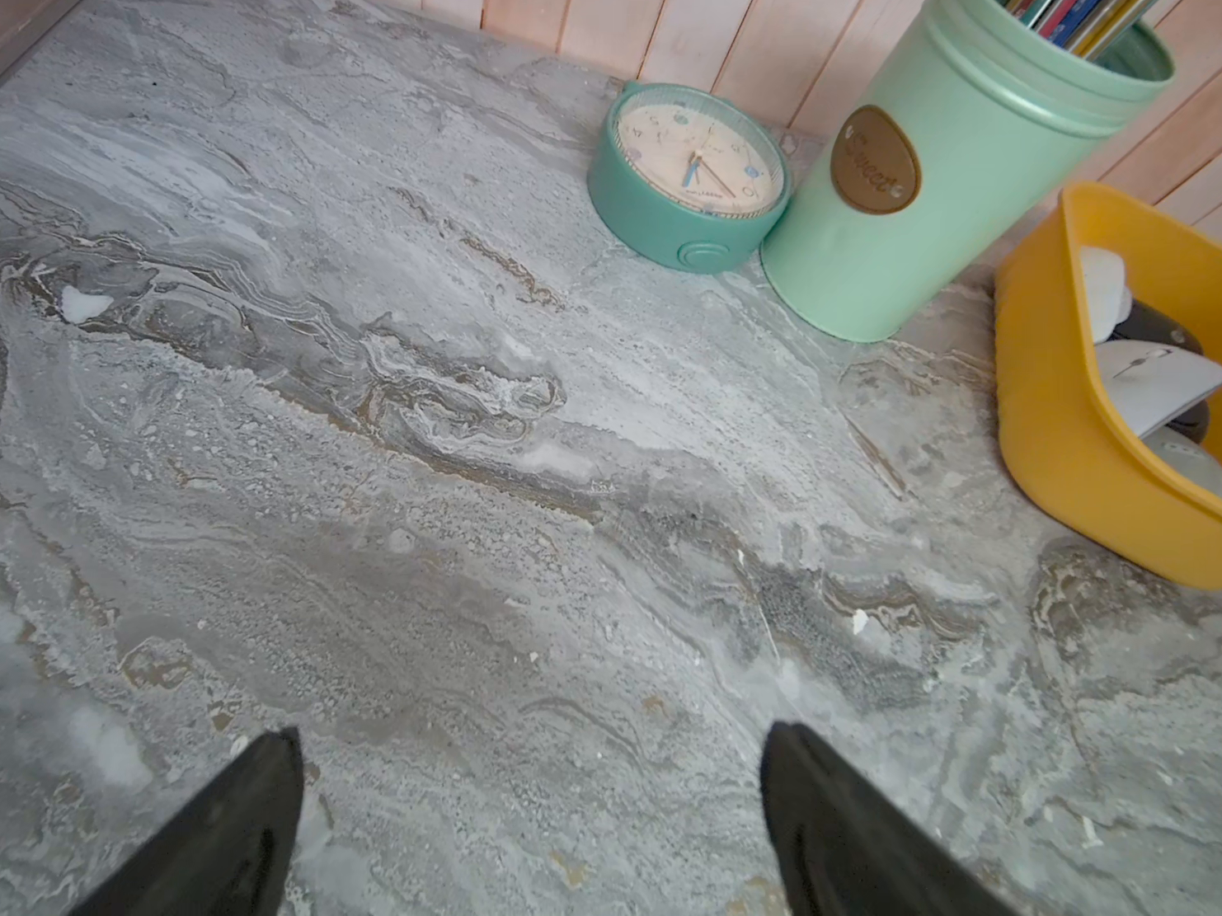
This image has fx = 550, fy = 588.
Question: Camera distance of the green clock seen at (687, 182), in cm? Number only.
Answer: 33

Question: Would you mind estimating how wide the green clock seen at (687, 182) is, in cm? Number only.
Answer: 11

